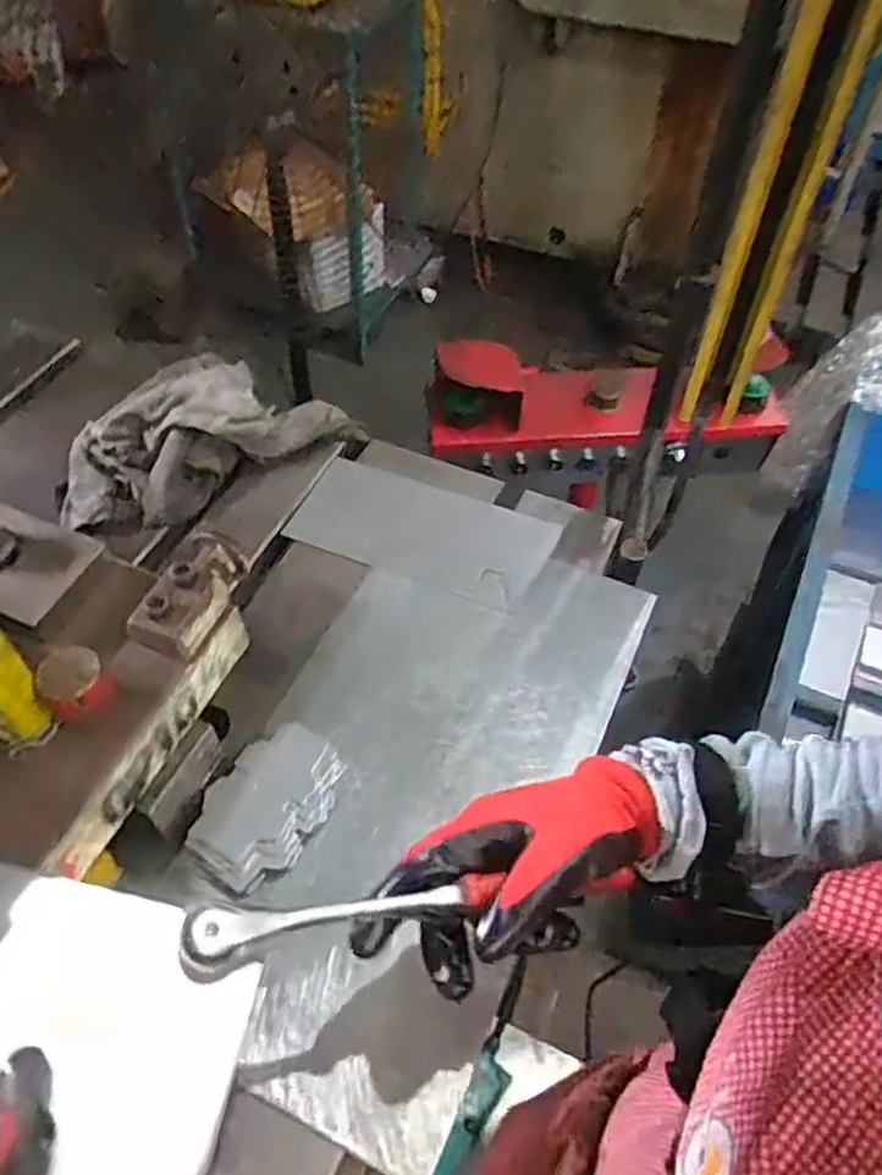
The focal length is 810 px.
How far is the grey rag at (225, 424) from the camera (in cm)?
84.0
